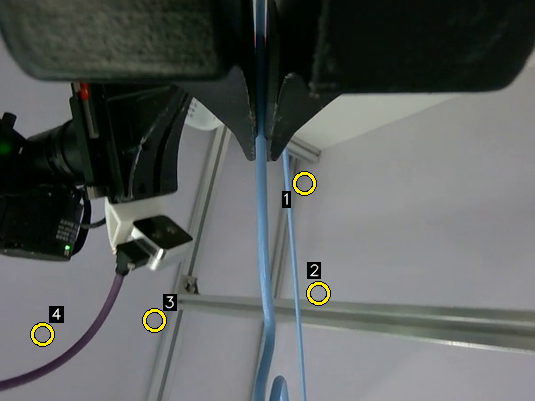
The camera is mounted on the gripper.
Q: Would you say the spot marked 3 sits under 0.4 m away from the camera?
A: Nope
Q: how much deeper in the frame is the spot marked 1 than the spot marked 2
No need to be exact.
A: 0.20 m
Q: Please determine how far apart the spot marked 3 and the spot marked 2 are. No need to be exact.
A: 0.38 m
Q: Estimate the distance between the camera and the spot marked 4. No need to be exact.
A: 0.60 m
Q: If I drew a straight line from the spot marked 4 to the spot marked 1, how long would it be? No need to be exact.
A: 0.73 m
